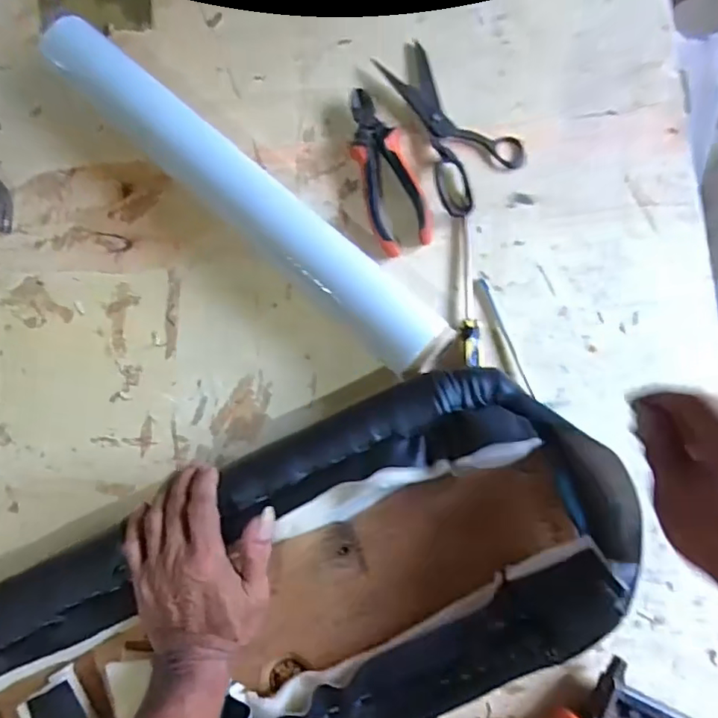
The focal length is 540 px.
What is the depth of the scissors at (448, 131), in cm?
54.2
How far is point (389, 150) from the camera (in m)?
0.533
